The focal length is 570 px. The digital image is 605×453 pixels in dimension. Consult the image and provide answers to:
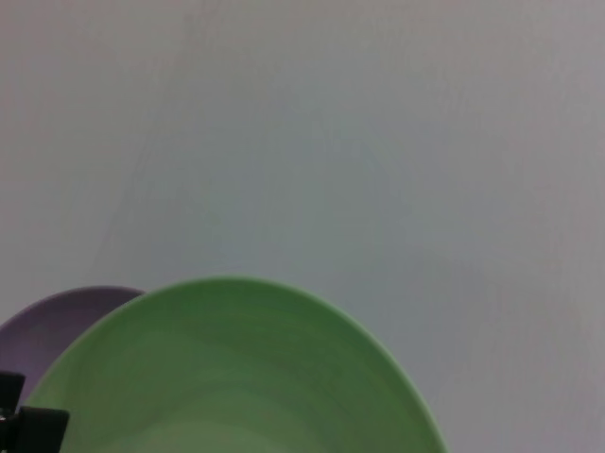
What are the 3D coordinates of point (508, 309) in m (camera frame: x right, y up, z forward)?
(0.189, -0.077, 0.548)

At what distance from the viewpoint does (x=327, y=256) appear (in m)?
0.590

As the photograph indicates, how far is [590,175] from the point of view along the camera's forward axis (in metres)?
0.563

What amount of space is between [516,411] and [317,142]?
1.085 feet

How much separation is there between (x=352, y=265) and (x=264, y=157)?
157mm

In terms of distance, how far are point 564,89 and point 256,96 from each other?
326 millimetres

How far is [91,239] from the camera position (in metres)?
0.633

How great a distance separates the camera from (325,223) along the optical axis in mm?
600

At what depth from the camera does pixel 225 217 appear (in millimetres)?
620

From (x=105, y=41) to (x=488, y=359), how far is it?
0.556 m

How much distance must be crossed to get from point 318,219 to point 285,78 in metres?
0.171

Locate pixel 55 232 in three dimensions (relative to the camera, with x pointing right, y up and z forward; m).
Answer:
(-0.281, -0.005, 0.640)

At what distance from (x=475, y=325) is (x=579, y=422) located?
11.8 centimetres

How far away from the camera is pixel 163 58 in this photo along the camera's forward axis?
2.218 feet

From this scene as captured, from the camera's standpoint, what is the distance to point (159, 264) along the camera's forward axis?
0.616 meters

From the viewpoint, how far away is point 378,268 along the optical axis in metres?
0.579

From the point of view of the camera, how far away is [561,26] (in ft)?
1.987

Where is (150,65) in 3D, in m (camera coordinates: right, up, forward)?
(-0.185, 0.191, 0.676)
